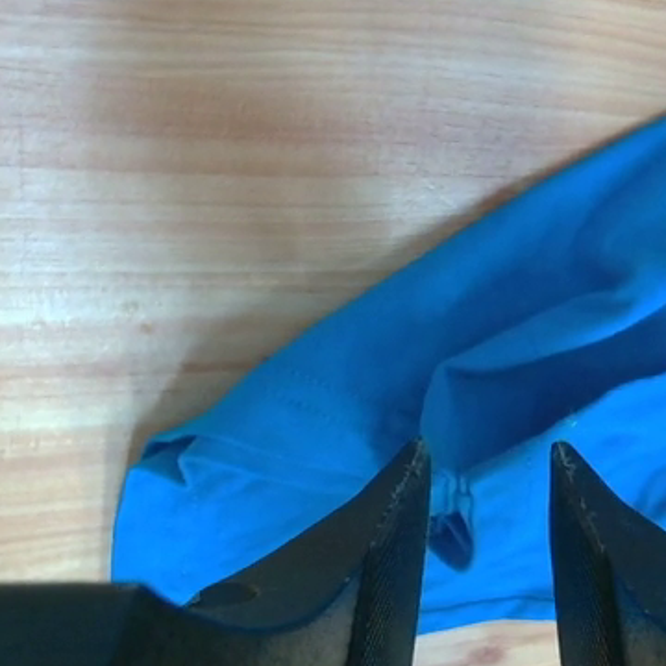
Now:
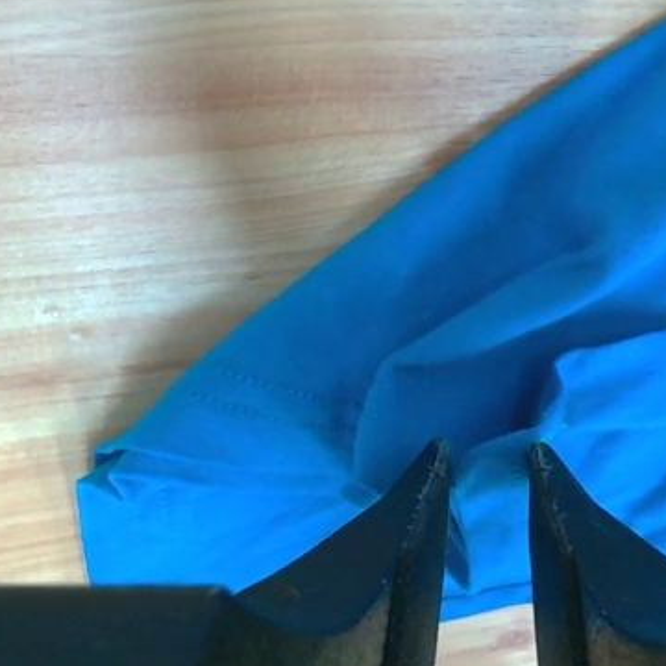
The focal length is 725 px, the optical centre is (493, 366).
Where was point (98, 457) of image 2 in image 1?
[153, 446]
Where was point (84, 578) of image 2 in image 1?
[104, 568]
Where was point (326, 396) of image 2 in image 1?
[373, 402]
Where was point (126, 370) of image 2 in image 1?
[184, 367]
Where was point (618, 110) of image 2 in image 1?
[641, 177]
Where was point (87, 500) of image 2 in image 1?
[133, 487]
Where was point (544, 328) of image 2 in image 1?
[565, 355]
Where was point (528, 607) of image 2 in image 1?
[508, 621]
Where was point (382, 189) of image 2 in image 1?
[436, 224]
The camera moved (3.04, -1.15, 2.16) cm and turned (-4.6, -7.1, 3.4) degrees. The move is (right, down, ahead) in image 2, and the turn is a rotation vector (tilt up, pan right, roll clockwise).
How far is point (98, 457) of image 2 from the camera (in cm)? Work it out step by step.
Same point in image 1: (153, 446)
Lens distortion: small
Corrected for the turn = (153, 446) rotated by (4.6, 7.1, -3.4) degrees = (262, 401)
Shift in x = 262 − 98 = 164 px
Pixels from centre = 262 − 493 = -231 px
Depth = (focal length × move right − pixels from centre × move ahead) / shift = (725 × 3.04 − (-231) × 2.16) / 164 = (2204 − (-498.96)) / 164 = 2702.96 / 164 = 16.5 cm
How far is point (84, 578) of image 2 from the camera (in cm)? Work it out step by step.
Same point in image 1: (104, 568)
Lens distortion: small
Corrected for the turn = (104, 568) rotated by (4.6, 7.1, -3.4) degrees = (229, 516)
Shift in x = 229 − 84 = 145 px
Pixels from centre = 229 − 493 = -264 px
Depth = (focal length × move right − pixels from centre × move ahead) / shift = (725 × 3.04 − (-264) × 2.16) / 145 = (2204 − (-570.24)) / 145 = 2774.24 / 145 = 19.1 cm
